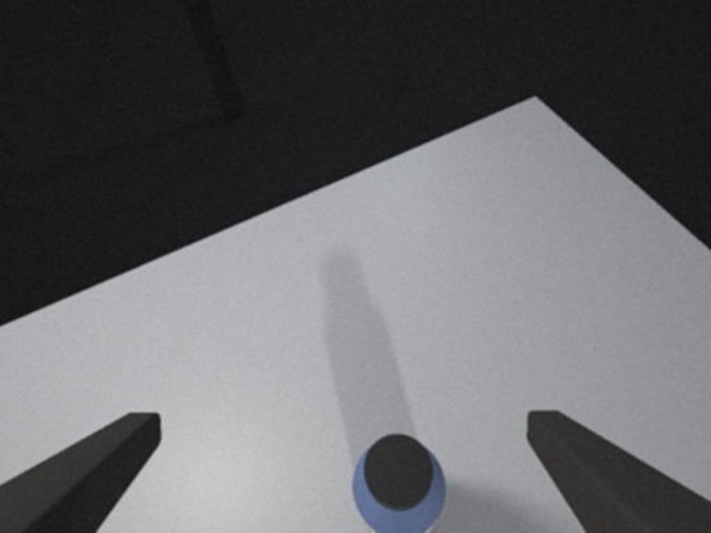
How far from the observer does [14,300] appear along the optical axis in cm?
127.6

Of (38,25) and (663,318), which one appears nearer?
(663,318)

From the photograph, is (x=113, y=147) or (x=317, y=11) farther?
(x=317, y=11)

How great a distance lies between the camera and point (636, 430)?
34.1 cm

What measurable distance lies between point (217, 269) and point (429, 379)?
208 mm

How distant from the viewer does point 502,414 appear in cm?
35.4

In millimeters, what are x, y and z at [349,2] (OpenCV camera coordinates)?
(-24, -1009, 1896)

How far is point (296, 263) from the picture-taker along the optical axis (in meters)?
0.438

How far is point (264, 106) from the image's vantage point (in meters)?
1.609

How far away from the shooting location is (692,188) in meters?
1.298

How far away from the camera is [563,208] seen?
447 mm

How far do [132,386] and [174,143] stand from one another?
1.313 metres

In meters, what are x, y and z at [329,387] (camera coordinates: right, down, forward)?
(-0.019, 0.092, 0.374)

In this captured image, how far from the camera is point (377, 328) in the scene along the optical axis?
0.398 meters

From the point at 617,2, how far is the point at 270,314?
6.371 feet

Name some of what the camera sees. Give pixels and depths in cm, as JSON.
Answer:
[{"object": "bottle", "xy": [399, 486], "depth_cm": 21.0}]

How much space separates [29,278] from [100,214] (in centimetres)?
24.6

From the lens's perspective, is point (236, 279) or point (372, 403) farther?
point (236, 279)
